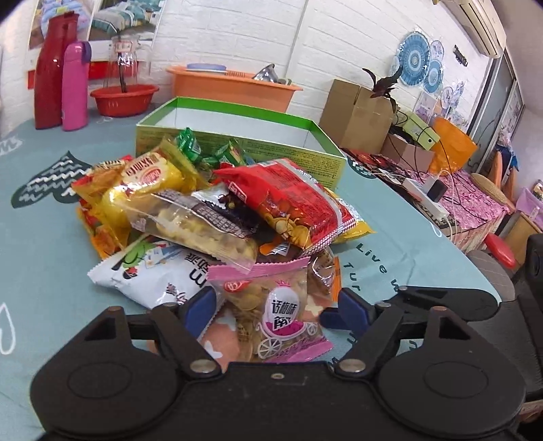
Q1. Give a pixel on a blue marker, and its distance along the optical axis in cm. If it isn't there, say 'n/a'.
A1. n/a

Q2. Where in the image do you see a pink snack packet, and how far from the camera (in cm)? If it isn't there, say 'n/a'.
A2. 282,319, 14 centimetres

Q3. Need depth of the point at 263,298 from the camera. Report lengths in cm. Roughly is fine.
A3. Close to 15 centimetres.

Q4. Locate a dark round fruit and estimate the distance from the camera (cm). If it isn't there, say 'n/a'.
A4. n/a

